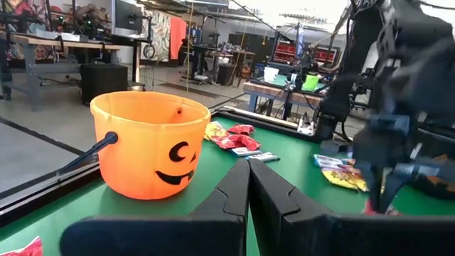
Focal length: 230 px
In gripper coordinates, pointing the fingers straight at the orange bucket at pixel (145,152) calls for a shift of 4.6 inches to the left and 2.8 inches down.
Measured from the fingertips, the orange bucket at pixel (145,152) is 8.6 inches away.
